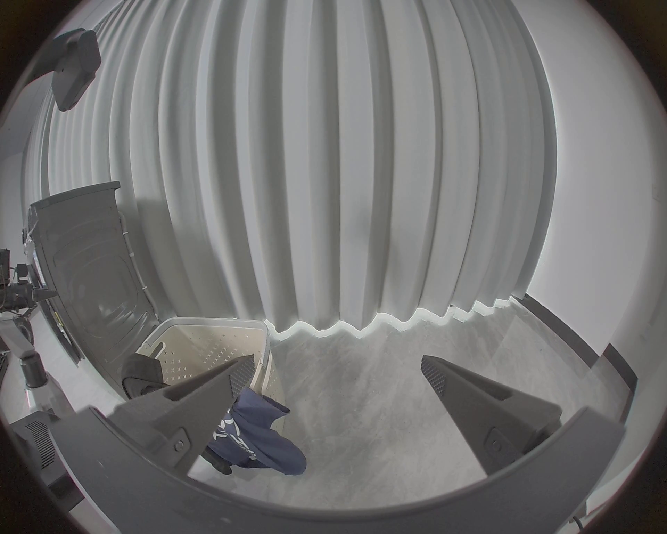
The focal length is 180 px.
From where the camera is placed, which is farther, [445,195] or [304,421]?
[445,195]

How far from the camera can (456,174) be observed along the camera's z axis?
62.3cm

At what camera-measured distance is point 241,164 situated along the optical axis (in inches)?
22.92

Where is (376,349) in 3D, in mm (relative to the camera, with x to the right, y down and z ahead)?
(196, 379, 773)

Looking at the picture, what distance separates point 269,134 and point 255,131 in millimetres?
52

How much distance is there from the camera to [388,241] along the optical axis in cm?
77.5

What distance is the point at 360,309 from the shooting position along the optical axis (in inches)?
32.71

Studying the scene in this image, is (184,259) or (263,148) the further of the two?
(184,259)

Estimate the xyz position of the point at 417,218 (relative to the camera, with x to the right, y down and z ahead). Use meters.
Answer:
(0.338, -0.196, 0.682)

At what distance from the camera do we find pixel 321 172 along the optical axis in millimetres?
599

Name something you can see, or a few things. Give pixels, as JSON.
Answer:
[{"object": "navy garment", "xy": [257, 434]}]

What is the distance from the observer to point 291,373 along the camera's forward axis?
0.667m

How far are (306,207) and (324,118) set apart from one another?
33.1 centimetres

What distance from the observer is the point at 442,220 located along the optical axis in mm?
724

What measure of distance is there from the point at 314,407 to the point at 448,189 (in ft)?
3.291

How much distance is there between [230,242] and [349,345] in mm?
691

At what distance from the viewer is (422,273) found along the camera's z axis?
2.650 ft
